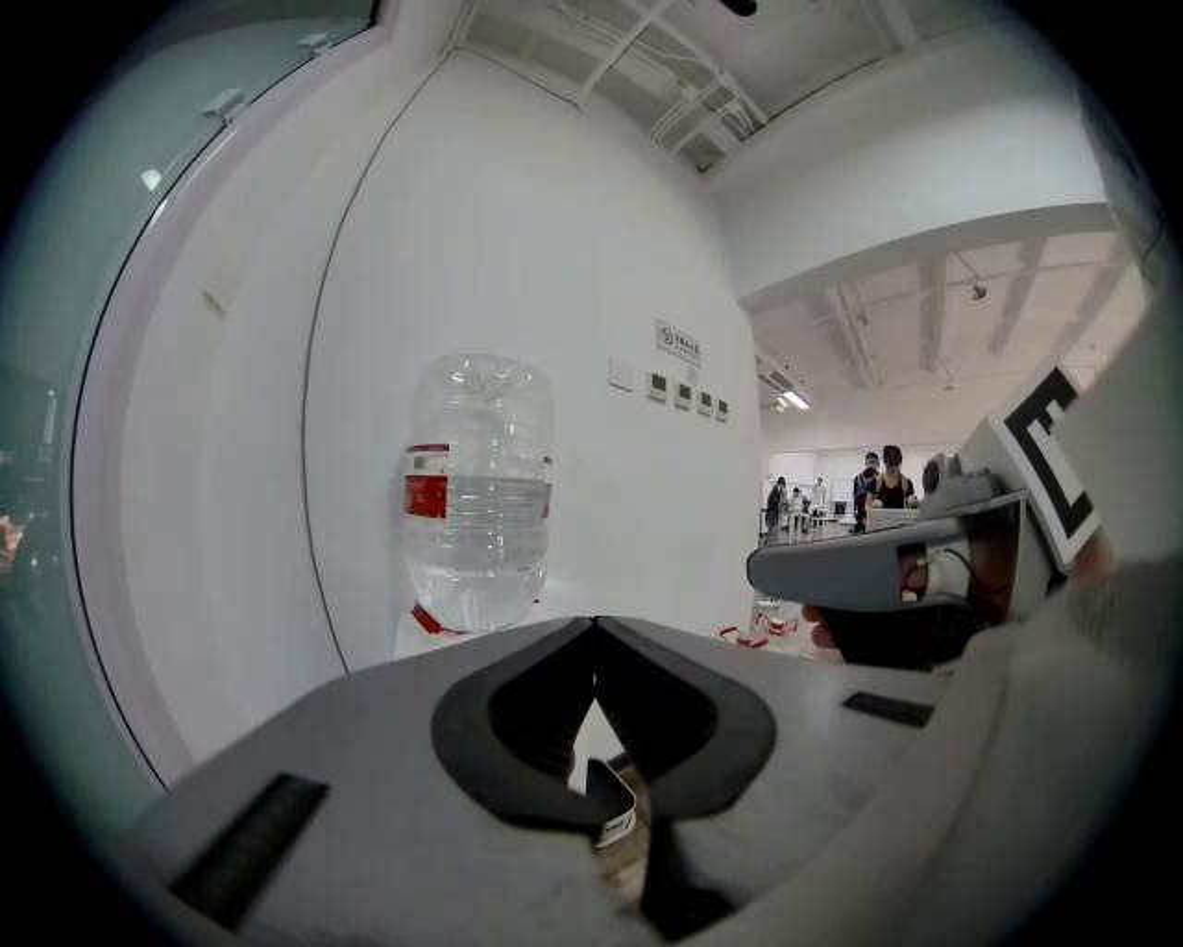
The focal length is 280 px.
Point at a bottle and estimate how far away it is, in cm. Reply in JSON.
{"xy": [479, 491], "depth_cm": 37.2}
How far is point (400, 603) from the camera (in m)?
0.47
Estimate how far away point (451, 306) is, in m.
0.55
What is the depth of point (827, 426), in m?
5.03
